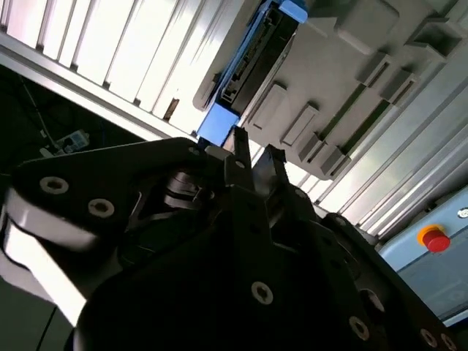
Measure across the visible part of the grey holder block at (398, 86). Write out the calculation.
Real span ≈ 2.4 cm
Endpoints: (391, 80), (408, 94)
Span in the image = √((408 - 391)² + (94 - 80)²) = 22 px
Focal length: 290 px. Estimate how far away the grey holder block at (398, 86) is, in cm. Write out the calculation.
Depth = focal length × real span / span in the image = 290 × 2.4 / 22 = 31.6 cm
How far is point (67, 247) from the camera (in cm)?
6.8
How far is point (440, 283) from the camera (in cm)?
44.3
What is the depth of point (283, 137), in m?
0.355
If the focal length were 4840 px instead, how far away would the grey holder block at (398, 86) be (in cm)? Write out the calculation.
Depth = focal length × real span / span in the image = 4840 × 2.4 / 22 = 528.0 cm
